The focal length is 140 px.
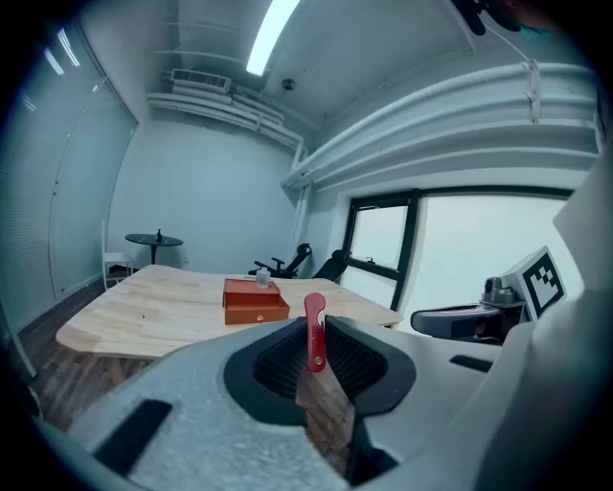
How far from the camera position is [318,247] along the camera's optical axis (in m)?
2.08

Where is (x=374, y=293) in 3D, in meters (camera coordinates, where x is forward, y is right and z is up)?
(1.521, 0.734, -0.543)

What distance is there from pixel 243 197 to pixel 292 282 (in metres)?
1.86

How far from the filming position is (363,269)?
170.1 cm

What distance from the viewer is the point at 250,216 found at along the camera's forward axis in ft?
7.55

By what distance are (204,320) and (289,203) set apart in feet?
8.08

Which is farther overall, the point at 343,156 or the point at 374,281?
the point at 374,281

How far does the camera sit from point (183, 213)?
1756mm

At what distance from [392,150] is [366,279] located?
4.608 feet

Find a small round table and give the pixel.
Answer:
(156,240)

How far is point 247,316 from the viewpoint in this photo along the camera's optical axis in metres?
0.44

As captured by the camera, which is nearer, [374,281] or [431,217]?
[431,217]

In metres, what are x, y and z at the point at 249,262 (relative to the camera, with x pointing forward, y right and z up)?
(2.389, -1.047, -0.281)

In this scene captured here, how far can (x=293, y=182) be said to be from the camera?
236.6 centimetres

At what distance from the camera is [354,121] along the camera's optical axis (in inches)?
60.86

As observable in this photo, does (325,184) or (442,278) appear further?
(325,184)

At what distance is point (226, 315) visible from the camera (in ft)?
1.32

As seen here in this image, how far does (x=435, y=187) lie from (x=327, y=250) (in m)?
1.41
